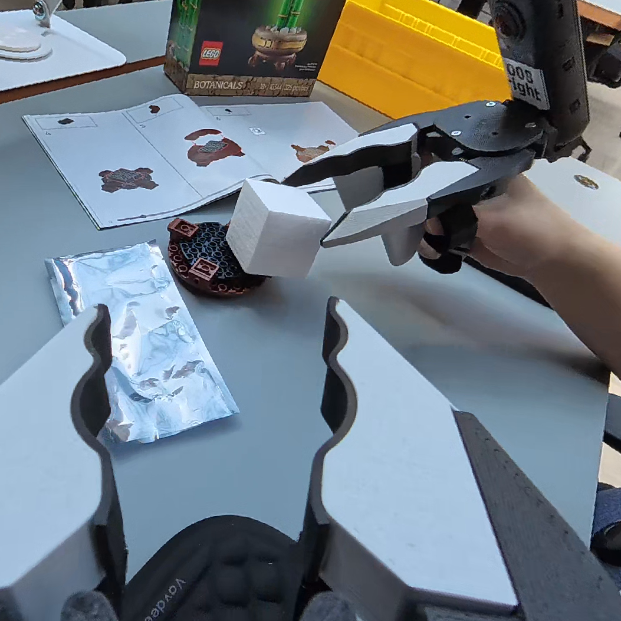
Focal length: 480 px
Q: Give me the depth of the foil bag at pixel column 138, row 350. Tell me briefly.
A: Somewhere near 0.279 m.
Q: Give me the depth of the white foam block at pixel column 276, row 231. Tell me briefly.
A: Somewhere near 0.318 m.
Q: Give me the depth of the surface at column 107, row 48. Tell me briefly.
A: Somewhere near 0.575 m.
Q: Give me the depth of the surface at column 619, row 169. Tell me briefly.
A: Somewhere near 3.556 m.
